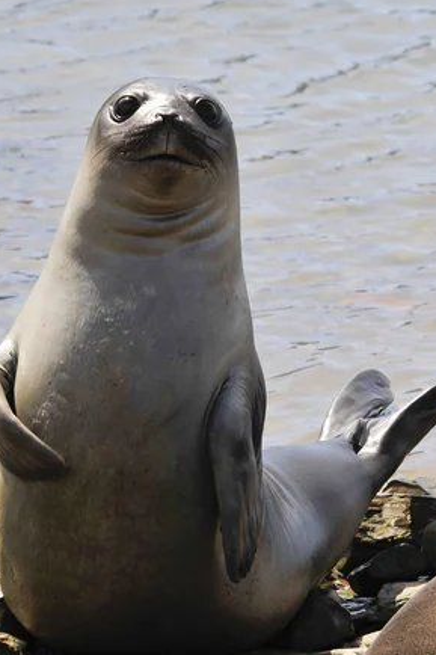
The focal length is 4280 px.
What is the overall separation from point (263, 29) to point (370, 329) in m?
10.5

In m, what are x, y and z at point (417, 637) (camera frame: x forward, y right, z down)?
(8.72, 0.41, 0.63)

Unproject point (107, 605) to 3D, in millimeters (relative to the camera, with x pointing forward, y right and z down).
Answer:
(11028, -284, 717)

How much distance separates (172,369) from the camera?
10968 mm

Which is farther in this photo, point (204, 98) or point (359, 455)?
point (359, 455)

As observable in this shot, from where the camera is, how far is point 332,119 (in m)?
25.4

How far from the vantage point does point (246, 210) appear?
22300 millimetres

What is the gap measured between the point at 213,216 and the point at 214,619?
1074 millimetres

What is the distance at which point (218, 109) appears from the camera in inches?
450

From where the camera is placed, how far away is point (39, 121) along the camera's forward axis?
84.6ft

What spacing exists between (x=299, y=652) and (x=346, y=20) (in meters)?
18.1

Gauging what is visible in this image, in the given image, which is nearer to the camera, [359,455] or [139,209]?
[139,209]

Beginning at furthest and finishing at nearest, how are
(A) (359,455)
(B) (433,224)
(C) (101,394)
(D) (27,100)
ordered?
(D) (27,100) > (B) (433,224) > (A) (359,455) > (C) (101,394)

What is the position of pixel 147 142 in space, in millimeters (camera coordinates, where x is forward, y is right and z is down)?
(11096, -184, -479)

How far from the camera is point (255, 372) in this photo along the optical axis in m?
11.3

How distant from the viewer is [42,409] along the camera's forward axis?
11.0m

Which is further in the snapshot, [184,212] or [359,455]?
[359,455]

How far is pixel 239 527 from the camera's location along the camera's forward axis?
10748 millimetres

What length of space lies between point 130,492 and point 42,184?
12530 millimetres

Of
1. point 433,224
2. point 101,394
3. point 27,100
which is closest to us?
point 101,394

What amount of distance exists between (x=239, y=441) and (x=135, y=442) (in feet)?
0.89

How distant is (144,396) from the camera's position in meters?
10.9

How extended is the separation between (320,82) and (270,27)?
99.4 inches
